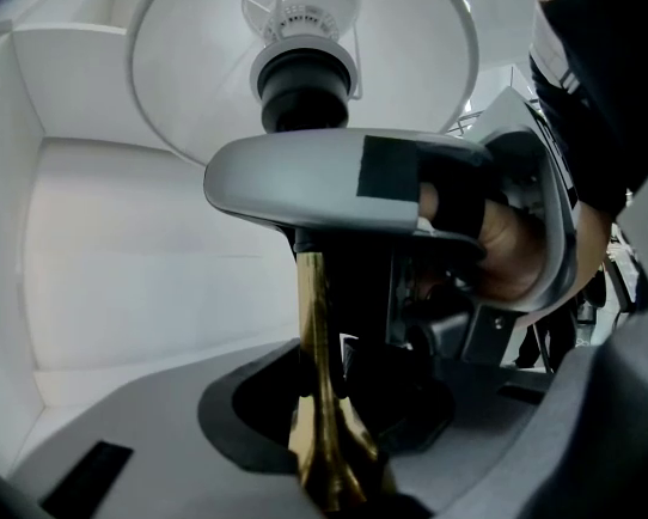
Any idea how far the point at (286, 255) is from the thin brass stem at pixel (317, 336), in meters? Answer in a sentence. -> Measured in 3D, the distance from the point at (286, 255) to the thin brass stem at pixel (317, 336) is 0.436 m.
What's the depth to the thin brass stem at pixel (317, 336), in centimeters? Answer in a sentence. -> The thin brass stem at pixel (317, 336) is at a depth of 8.9 cm.
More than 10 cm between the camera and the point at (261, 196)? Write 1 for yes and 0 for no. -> 0
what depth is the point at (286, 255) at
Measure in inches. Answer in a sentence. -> Seen from the camera, the point at (286, 255) lies at a depth of 20.0 in.
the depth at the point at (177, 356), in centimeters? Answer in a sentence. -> In camera coordinates, the point at (177, 356) has a depth of 27.8 cm.
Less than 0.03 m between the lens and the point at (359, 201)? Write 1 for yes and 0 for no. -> 0
